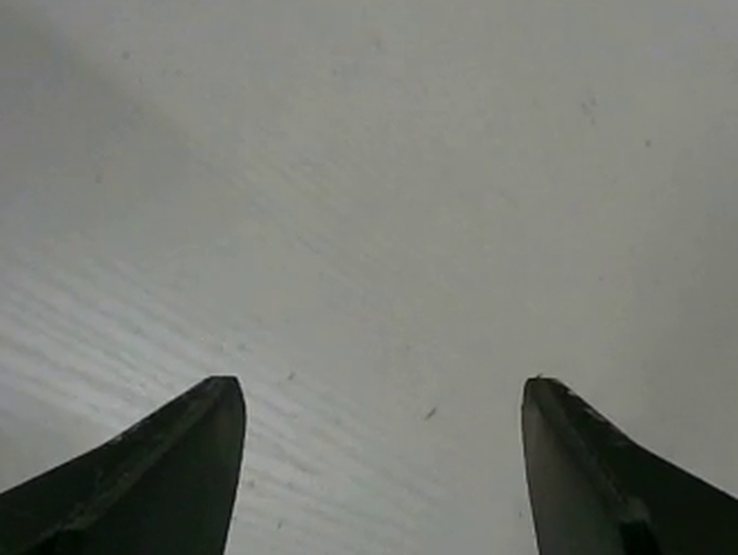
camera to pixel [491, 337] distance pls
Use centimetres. 30.2 centimetres.
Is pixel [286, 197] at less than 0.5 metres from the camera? Yes.
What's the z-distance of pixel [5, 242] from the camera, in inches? 8.1 inches.
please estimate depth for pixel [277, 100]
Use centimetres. 25.8 centimetres.
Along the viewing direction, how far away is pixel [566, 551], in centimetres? 10.8 centimetres.
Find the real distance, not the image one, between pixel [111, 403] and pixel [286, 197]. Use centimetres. 7.8 centimetres.
